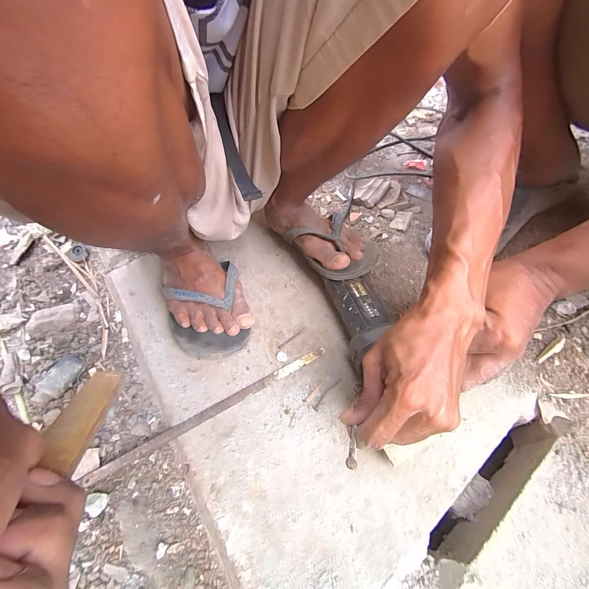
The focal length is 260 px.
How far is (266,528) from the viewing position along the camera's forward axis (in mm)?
254

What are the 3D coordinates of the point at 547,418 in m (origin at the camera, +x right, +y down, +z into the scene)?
(0.292, 0.144, 0.305)

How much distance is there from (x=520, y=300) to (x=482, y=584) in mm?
247

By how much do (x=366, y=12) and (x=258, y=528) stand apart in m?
0.391

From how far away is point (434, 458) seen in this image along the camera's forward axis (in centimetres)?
28.1

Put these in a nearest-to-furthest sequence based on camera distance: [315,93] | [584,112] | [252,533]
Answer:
[315,93] → [252,533] → [584,112]

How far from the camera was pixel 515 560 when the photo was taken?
9.19 inches

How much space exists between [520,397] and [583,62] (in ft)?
1.275

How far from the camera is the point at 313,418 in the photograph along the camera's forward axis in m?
0.312

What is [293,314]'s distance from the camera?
0.407 meters

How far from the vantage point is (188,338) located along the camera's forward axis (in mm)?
372

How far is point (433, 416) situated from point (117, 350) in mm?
427

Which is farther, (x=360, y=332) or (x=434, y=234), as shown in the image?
(x=360, y=332)

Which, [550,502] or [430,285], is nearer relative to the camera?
[430,285]

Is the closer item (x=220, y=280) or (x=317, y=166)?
(x=317, y=166)

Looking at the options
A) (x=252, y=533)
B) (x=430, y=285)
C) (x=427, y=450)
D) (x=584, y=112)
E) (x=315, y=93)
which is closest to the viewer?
(x=315, y=93)

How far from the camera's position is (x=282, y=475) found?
0.915 ft

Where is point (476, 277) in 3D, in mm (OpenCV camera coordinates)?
(154, -15, 223)

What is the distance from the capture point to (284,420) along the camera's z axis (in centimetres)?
31.3

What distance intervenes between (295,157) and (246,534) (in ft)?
1.212

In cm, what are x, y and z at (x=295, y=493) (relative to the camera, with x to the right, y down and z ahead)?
(0.1, 20.2, 26.9)

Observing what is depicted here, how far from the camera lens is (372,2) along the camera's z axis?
12.5 cm

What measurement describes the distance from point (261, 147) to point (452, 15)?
185 mm
